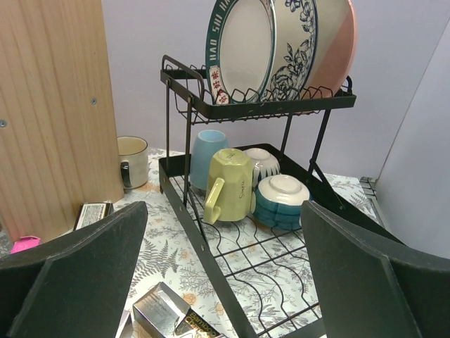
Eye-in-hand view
Quick check: fingertips to the yellow mug, along the approach axis, how far?
[a] 20.7 in
[b] 34.9 in
[c] 12.3 in
[d] 7.3 in
d
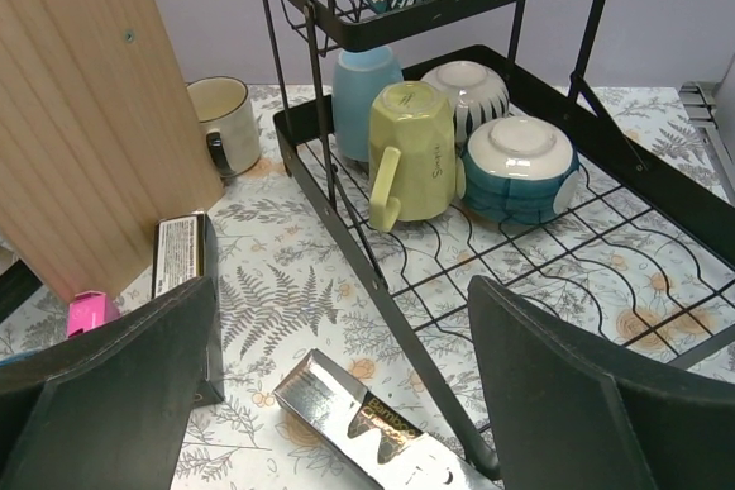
Quick check: fingertips to the yellow-green mug, along the approach axis, how far?
[a] 9.1 in
[b] 14.4 in
[c] 5.8 in
[d] 3.6 in
a
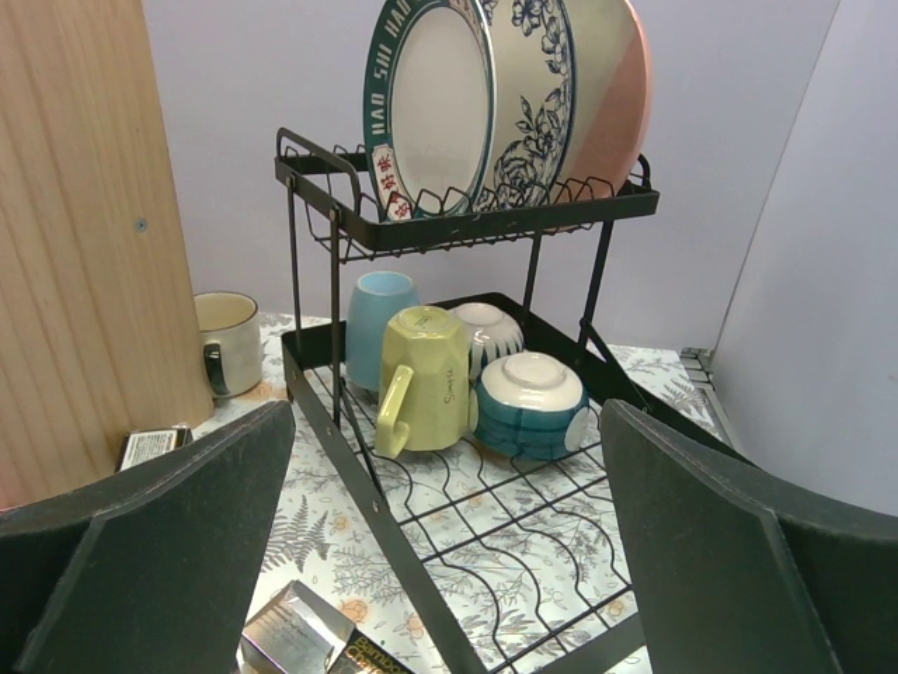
Quick check: fingertips to the yellow mug, along the approach axis, how far?
[a] 6.8 in
[b] 9.9 in
[c] 4.6 in
[d] 14.6 in
a
